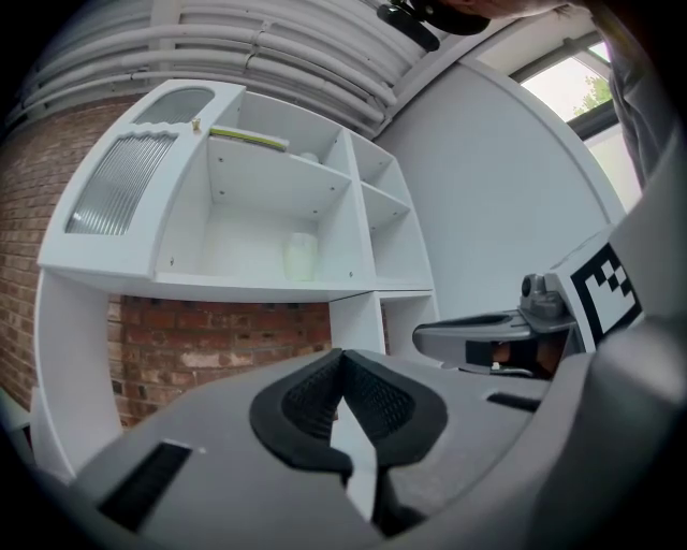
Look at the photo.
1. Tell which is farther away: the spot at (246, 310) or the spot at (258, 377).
Looking at the spot at (246, 310) and the spot at (258, 377), the one further back is the spot at (246, 310).
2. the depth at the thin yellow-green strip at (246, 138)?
From where the picture was taken, the thin yellow-green strip at (246, 138) is about 267 mm away.
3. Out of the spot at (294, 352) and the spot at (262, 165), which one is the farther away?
Seen from the camera, of the spot at (294, 352) and the spot at (262, 165) the further one is the spot at (294, 352).
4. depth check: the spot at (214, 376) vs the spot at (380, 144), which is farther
When the spot at (214, 376) and the spot at (380, 144) are compared by camera distance, the farther is the spot at (380, 144).
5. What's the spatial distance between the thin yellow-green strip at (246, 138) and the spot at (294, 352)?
The vector from the thin yellow-green strip at (246, 138) to the spot at (294, 352) has a length of 626 mm.
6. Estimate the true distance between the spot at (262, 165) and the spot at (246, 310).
Going straight from the spot at (262, 165) to the spot at (246, 310) covers 424 mm.
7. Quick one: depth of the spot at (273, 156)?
From where the picture was taken, the spot at (273, 156) is about 322 mm away.
